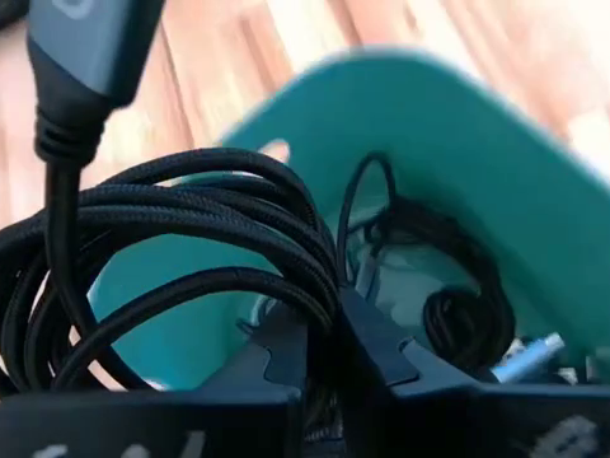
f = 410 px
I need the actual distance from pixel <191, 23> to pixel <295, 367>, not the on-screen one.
36.9 centimeters
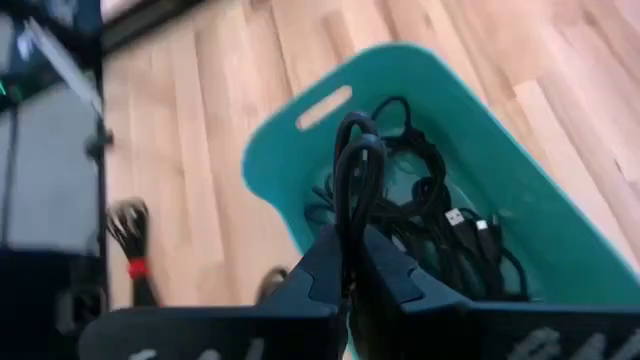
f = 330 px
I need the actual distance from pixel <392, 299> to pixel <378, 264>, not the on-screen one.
1.3 centimeters
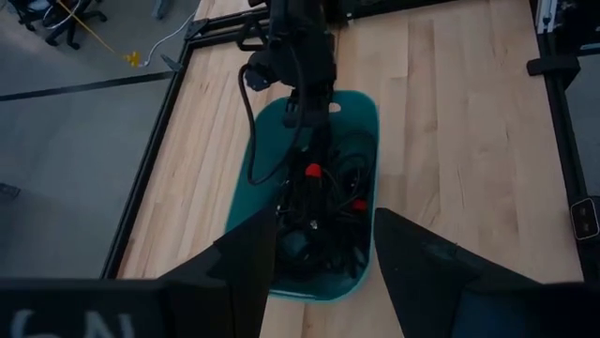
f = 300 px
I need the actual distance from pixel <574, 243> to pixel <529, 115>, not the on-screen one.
19.0 centimeters
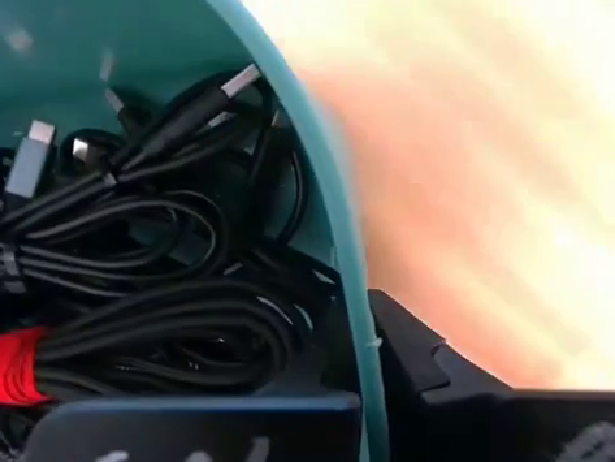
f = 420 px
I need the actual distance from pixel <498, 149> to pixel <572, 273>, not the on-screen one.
6.0 centimeters
